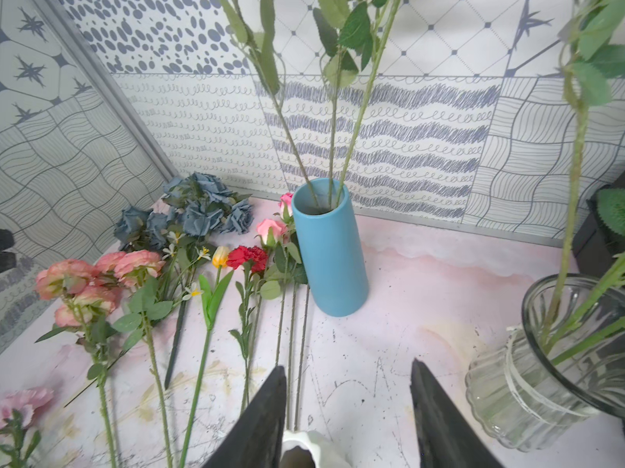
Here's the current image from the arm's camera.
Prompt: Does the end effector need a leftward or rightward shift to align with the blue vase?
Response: left

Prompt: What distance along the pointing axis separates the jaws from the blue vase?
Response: 0.209 meters

